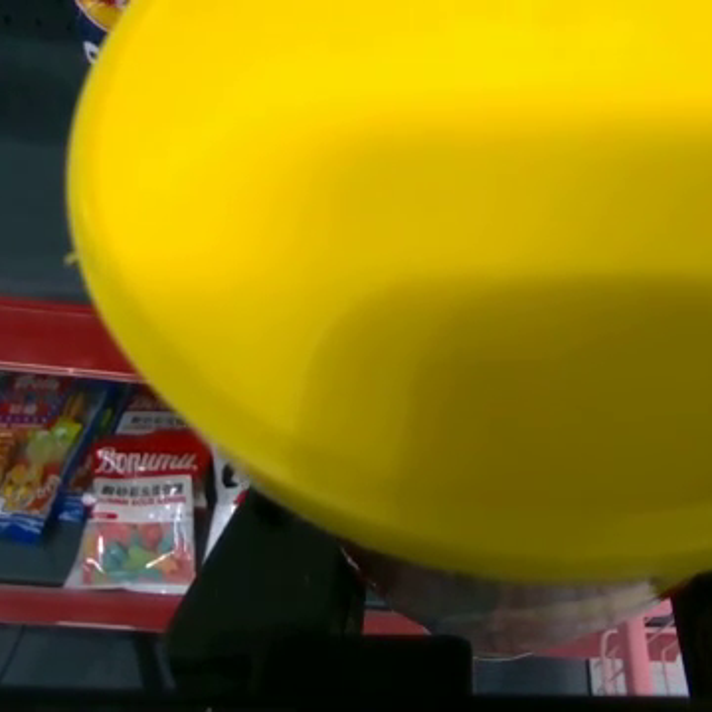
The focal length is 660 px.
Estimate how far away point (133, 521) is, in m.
0.678
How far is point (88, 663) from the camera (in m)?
0.957
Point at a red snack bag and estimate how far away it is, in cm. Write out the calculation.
Location: (135, 554)
Edges: (128, 589), (151, 436)
Apparent span = √((151 − 128)² + (589 − 436)²) = 155 px
Actual span ≈ 15.8 cm
Depth = focal length × actual span ÷ apparent span = 660 × 15.8 ÷ 155 = 67.3 cm
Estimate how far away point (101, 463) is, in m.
0.705
